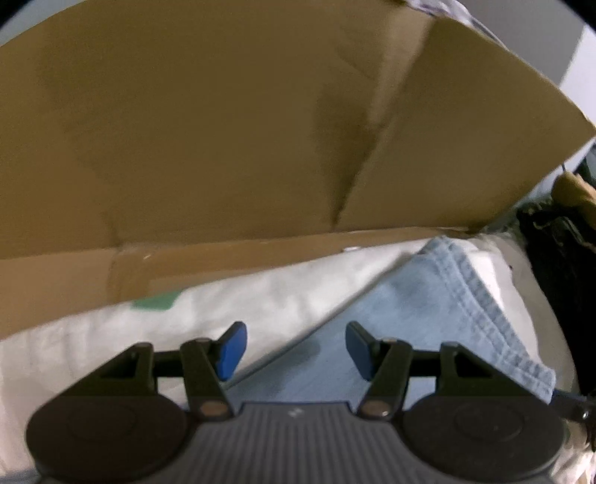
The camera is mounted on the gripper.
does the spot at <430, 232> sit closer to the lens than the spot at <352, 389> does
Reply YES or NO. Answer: NO
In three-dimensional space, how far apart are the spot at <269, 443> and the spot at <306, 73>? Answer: The distance is about 7.2 inches.
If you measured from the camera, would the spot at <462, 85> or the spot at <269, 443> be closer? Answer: The spot at <269, 443> is in front.
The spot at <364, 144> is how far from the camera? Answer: Roughly 8.0 inches.
